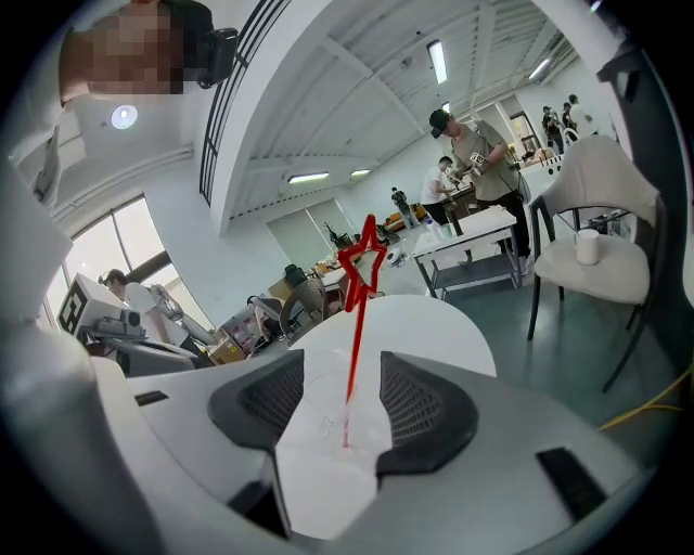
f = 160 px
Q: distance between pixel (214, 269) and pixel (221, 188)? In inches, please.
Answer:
About 72.7 inches, straight-line.
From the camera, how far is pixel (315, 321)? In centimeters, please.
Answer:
That's 140.5 centimeters.
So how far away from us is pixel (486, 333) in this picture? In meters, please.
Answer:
About 0.739 meters from the camera.
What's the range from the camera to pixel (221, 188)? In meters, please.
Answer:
2.008 meters.
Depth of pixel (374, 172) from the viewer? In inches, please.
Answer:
Around 200.3 inches.
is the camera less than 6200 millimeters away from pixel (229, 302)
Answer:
yes
